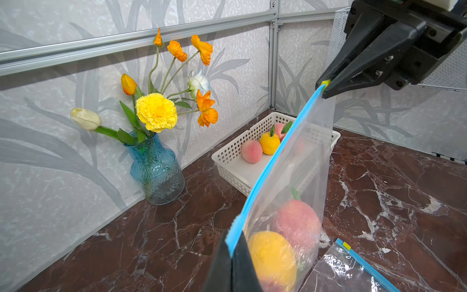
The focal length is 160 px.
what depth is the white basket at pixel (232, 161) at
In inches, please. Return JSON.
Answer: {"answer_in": 22.7}
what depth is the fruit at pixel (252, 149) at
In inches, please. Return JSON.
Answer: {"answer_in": 21.3}
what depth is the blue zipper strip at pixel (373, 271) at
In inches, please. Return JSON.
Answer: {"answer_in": 12.4}
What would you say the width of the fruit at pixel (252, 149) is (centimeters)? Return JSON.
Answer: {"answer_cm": 7.0}
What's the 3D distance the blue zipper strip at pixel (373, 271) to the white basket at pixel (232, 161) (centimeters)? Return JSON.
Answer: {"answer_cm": 41.6}
